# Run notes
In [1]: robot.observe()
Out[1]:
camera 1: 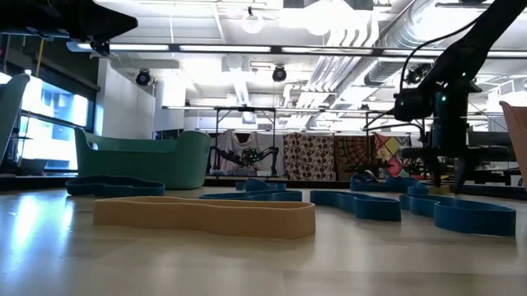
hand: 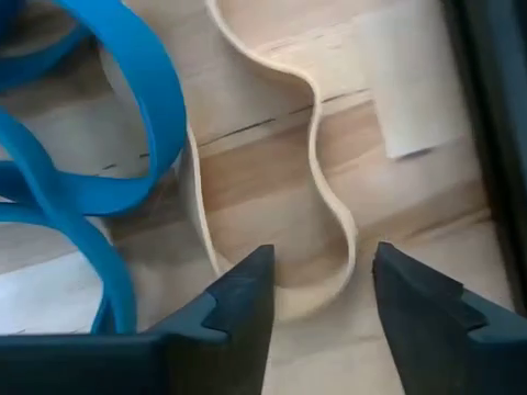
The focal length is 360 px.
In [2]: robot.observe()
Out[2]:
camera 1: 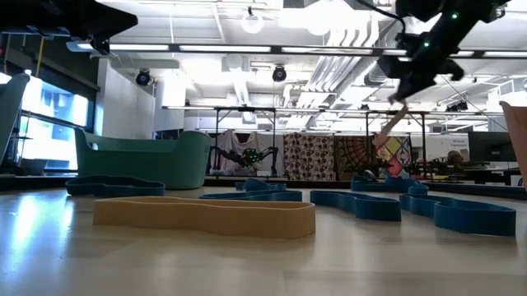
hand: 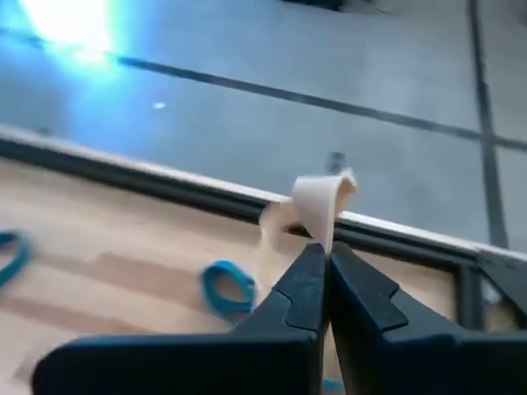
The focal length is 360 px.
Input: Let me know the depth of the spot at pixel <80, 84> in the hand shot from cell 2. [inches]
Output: 76.0
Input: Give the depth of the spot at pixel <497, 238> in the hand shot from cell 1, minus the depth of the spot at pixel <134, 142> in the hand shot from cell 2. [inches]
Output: -61.6
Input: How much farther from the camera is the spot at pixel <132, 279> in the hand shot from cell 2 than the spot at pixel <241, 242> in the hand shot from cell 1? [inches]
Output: 8.4
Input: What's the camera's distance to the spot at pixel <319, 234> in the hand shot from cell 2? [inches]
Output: 4.4
